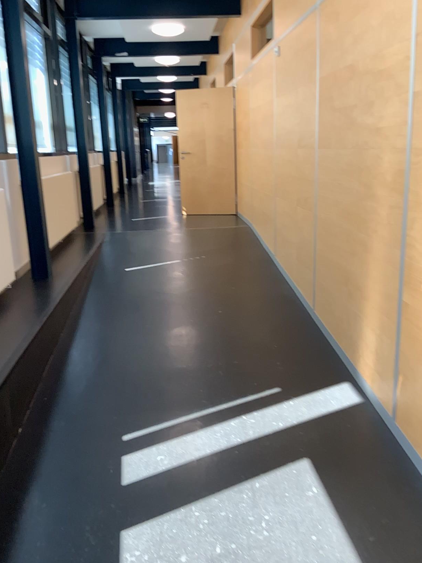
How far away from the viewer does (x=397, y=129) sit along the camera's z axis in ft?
8.78

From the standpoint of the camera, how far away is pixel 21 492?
2.57 meters

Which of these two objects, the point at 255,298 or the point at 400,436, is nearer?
the point at 400,436

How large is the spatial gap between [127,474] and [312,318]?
229cm

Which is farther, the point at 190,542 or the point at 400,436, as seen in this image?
the point at 400,436

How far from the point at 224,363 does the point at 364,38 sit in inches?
85.7

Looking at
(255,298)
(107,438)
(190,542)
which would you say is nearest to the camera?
(190,542)

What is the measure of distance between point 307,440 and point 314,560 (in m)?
0.82

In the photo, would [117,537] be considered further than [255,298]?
No

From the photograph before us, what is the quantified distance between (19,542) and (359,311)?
2207mm

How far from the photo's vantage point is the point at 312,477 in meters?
2.64

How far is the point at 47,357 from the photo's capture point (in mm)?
3775

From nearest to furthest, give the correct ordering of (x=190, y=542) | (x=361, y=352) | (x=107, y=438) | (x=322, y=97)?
1. (x=190, y=542)
2. (x=107, y=438)
3. (x=361, y=352)
4. (x=322, y=97)

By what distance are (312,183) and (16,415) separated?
107 inches

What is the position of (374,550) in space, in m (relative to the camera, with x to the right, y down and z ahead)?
(0.65, 1.06, 2.20)

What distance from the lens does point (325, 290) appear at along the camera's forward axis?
13.5 ft

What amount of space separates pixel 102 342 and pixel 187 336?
65 cm

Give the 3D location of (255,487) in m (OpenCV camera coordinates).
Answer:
(0.21, 0.96, 2.58)

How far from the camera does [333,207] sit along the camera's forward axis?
382 cm

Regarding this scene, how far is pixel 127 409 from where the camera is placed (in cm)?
325

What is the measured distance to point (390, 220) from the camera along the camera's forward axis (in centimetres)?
282

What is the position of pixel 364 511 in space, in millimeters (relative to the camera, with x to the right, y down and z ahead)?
(664, 994, 2406)

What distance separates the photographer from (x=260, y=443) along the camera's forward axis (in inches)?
115
